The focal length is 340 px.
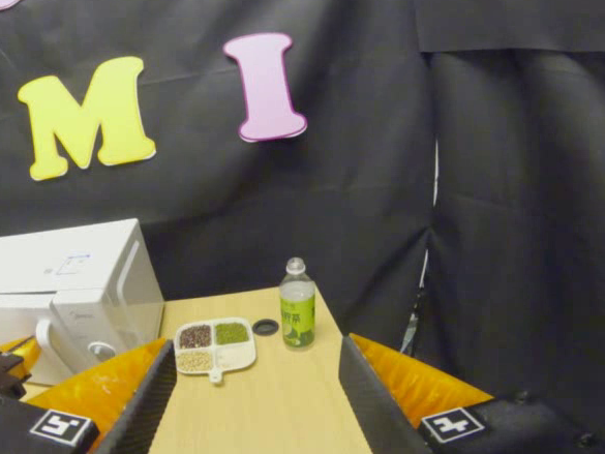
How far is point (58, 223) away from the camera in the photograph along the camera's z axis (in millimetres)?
700

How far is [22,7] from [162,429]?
115.9 cm

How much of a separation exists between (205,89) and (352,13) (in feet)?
1.486

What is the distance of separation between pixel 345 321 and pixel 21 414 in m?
1.073

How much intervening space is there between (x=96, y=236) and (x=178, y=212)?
0.242 metres

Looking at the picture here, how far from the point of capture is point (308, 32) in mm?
674

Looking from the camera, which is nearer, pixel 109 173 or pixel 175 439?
pixel 175 439

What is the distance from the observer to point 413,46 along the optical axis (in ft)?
2.445

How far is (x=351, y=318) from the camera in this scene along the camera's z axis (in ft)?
3.481

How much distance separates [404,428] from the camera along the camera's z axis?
7.7 cm

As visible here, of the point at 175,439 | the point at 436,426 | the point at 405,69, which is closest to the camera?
the point at 436,426

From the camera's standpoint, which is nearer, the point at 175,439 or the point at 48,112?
the point at 175,439

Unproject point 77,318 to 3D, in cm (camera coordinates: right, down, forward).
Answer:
(-31.4, 15.4, 37.3)

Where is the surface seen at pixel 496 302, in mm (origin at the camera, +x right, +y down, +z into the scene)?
(543, 233, 769)

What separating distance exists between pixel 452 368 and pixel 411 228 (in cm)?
58.4

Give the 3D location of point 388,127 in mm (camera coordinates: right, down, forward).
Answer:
(236, -293, 821)

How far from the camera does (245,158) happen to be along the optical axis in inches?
30.08

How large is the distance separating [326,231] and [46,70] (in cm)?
90.6

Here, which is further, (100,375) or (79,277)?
(79,277)

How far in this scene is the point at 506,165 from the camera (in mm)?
664

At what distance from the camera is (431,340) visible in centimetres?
107.4

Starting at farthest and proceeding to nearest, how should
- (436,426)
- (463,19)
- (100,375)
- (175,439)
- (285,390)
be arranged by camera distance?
(463,19) → (285,390) → (175,439) → (100,375) → (436,426)

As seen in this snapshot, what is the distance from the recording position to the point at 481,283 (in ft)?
2.683
